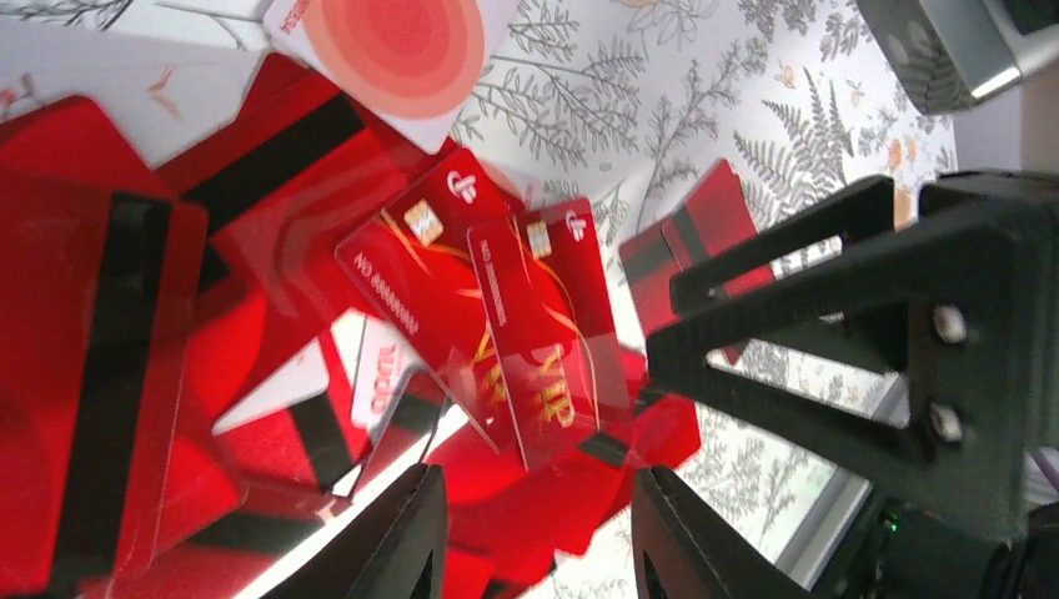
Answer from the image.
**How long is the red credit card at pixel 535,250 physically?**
8.6 centimeters

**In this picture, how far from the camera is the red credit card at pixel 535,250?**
18.3 centimeters

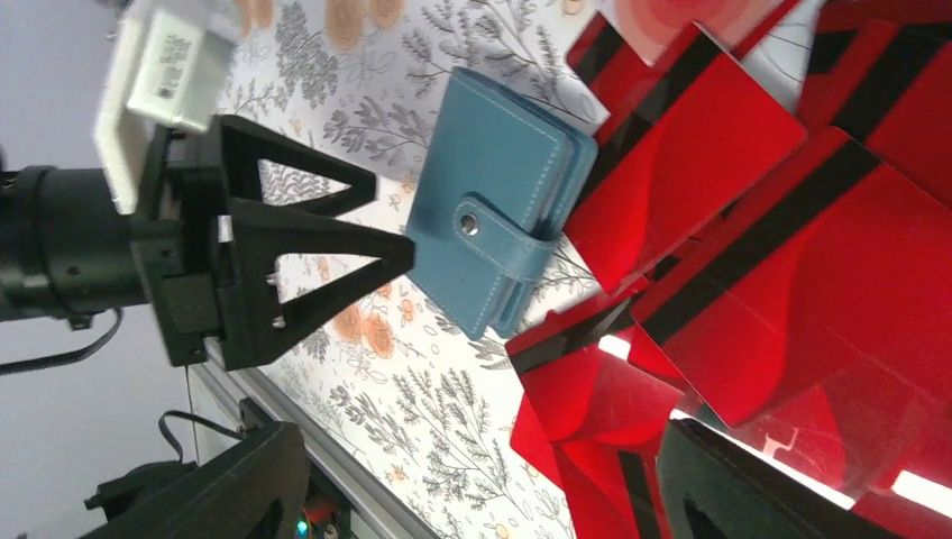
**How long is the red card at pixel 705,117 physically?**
8.3 centimeters

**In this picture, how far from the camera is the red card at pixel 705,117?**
15.6 centimeters

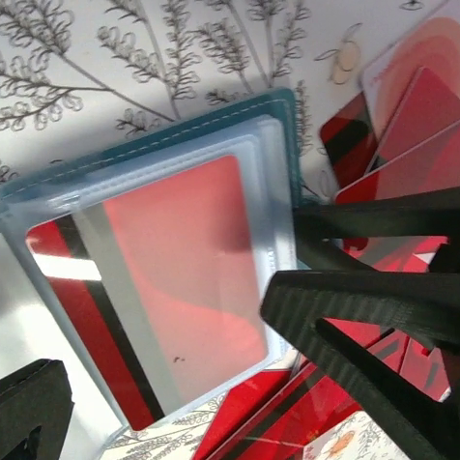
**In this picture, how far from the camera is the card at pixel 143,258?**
11.6 centimeters

